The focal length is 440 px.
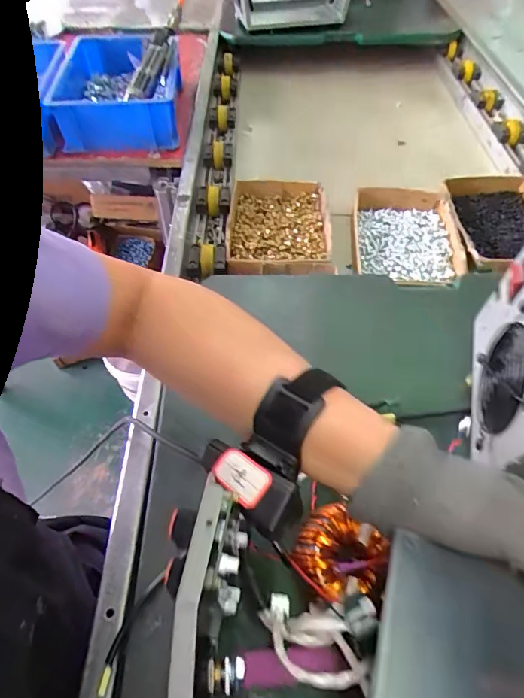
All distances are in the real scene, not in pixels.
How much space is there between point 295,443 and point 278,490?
0.097 ft

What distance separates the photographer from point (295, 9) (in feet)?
3.424

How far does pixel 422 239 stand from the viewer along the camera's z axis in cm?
68.4

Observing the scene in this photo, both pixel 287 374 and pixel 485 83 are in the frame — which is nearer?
pixel 287 374

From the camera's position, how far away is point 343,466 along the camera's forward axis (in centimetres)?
26.0

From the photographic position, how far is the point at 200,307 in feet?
0.977

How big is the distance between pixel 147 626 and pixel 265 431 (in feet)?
0.571

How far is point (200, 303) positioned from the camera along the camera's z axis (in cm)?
30.0

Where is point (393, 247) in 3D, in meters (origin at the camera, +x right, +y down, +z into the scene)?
(0.201, -0.155, 0.678)

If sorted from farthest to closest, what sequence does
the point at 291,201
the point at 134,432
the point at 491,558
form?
the point at 291,201 → the point at 134,432 → the point at 491,558

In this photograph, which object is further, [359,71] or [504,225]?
[359,71]

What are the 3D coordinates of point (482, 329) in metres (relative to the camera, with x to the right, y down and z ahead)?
(0.211, -0.019, 0.425)

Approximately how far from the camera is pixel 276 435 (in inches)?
10.84

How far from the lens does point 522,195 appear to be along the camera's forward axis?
29.47 inches

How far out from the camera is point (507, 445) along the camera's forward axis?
339 mm

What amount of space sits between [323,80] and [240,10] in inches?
9.63

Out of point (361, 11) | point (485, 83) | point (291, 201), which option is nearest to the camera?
point (291, 201)

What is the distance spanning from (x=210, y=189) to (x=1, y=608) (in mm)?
625

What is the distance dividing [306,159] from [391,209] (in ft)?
1.633

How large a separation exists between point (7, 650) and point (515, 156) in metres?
1.004

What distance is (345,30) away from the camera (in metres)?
1.007

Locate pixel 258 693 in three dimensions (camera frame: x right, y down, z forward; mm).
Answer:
(-2, 229, 295)
